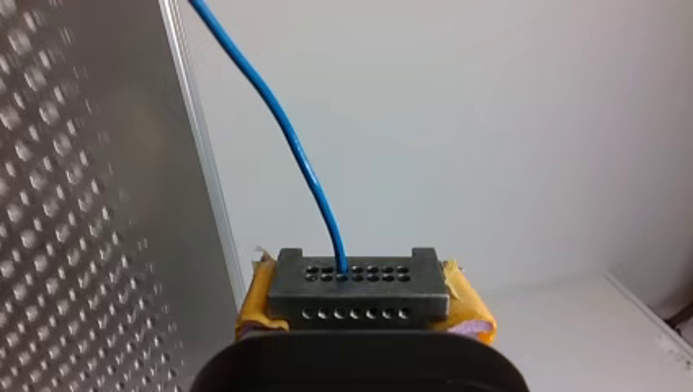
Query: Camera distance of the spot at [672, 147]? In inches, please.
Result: 51.9in
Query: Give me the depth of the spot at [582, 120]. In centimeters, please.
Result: 119.7cm
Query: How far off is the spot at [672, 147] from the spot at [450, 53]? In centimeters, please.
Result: 73.7cm
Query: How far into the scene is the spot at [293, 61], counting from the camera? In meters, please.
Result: 0.948m
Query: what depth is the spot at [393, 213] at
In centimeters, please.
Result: 119.9cm
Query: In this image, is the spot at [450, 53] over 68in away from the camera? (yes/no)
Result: no
